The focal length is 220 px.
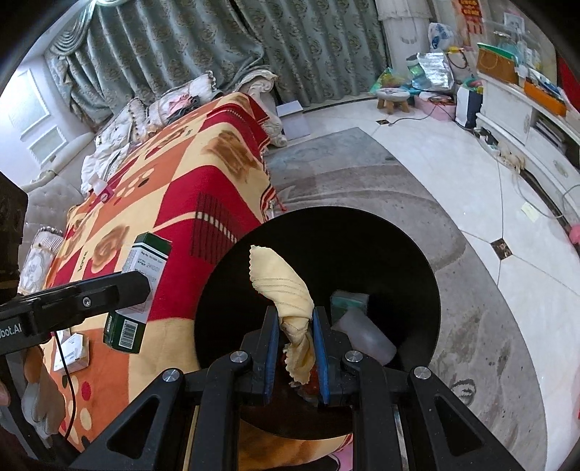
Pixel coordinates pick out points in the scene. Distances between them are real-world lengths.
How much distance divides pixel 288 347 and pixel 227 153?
41.6 cm

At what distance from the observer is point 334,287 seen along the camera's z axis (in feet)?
1.026

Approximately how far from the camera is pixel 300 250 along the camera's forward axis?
0.838ft

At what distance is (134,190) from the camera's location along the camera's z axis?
0.418 m

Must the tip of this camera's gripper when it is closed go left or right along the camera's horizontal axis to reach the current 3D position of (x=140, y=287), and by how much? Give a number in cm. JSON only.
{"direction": "left", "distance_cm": 8.6}

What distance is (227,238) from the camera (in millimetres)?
292

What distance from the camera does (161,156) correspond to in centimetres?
50.7

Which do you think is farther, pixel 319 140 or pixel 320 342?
pixel 319 140

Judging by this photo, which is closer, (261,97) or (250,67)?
(261,97)

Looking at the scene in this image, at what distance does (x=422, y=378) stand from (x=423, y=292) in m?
0.112

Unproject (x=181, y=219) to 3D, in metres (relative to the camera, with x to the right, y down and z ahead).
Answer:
(-0.141, -0.050, 0.260)

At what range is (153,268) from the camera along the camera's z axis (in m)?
0.117

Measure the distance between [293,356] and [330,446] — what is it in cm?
19.0

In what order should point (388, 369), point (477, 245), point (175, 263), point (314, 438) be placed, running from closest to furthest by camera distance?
point (388, 369), point (314, 438), point (175, 263), point (477, 245)

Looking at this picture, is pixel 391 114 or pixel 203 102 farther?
pixel 391 114

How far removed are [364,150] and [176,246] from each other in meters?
1.130

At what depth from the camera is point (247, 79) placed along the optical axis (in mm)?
937

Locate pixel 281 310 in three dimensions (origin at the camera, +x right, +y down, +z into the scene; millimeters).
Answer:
(-5, 28, 115)

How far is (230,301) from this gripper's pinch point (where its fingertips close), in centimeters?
10.9

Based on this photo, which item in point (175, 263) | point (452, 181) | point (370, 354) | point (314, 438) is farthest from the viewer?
point (452, 181)

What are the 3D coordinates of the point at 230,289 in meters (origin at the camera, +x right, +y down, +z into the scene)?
(-0.062, 0.032, 0.220)

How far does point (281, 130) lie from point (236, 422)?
57.59 inches

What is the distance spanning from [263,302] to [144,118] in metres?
2.051

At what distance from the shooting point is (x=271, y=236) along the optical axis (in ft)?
0.766

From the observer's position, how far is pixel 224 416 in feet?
0.163

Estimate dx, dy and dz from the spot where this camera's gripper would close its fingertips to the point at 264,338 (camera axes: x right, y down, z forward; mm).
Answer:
(-13, -2, -39)

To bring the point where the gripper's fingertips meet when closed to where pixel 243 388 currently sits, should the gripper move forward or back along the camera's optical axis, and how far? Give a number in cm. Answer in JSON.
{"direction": "back", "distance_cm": 6.3}
